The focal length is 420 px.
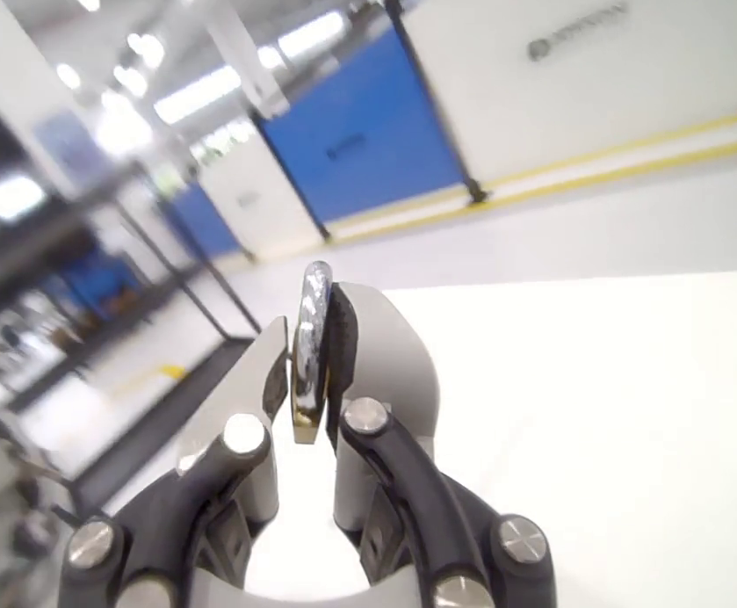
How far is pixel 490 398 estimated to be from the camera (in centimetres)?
43.3

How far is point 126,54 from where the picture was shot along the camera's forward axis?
174.79 inches

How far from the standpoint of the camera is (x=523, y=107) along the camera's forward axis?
2.149 m

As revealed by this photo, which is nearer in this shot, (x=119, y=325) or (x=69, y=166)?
(x=119, y=325)

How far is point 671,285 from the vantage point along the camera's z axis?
0.436 meters

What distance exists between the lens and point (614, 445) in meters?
0.334

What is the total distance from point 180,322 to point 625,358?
4.161 m

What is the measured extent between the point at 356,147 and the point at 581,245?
166.3 centimetres

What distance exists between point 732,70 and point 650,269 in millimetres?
901

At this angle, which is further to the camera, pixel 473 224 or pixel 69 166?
pixel 69 166

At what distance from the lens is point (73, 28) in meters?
3.947

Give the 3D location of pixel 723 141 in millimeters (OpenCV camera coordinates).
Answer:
(1338, -613, 1701)

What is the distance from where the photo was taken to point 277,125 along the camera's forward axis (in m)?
3.072

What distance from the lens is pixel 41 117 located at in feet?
10.661

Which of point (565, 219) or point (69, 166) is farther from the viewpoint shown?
point (69, 166)

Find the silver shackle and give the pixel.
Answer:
[313,309]

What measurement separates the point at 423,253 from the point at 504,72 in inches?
36.66

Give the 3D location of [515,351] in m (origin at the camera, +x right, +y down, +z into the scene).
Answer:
(0.155, 0.051, 0.473)
